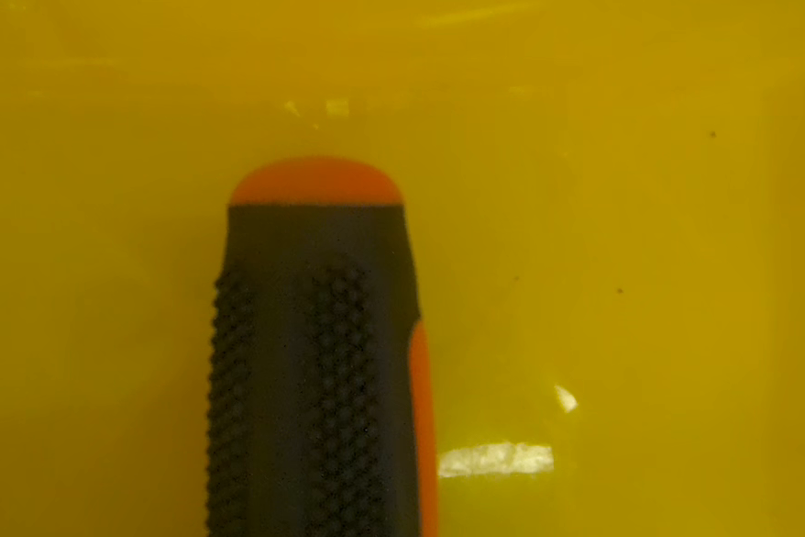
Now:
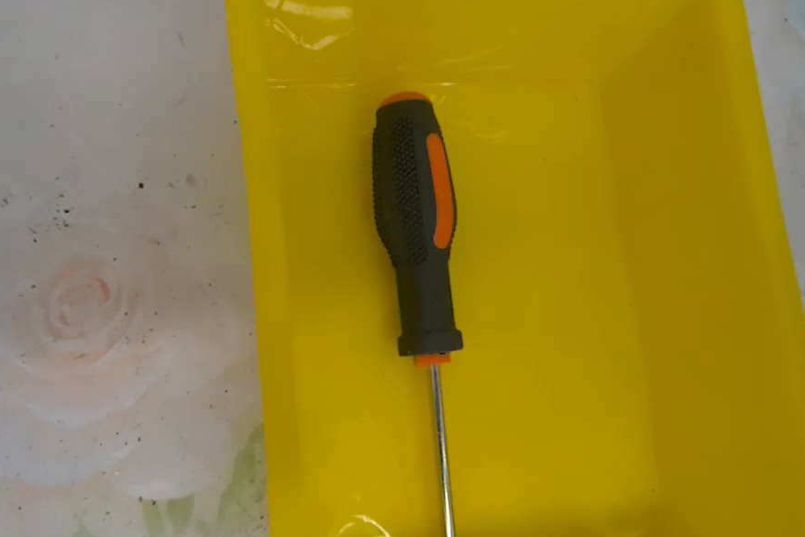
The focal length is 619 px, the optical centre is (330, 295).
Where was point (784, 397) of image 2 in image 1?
out of view
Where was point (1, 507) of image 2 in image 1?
out of view
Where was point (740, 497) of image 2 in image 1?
out of view
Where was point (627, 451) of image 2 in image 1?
out of view
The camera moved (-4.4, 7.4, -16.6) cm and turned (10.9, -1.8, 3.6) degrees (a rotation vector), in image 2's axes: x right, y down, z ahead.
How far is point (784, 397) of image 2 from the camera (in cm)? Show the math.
Match in image 1: out of view, so can't triangulate
Depth ≈ 21.0 cm
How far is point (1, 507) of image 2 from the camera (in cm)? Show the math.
Match in image 1: out of view, so can't triangulate
Depth ≈ 22.4 cm
